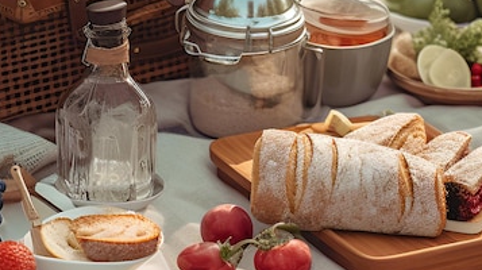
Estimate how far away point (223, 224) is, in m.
2.906
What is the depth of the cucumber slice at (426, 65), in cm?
367.4
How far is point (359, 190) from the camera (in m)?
2.861
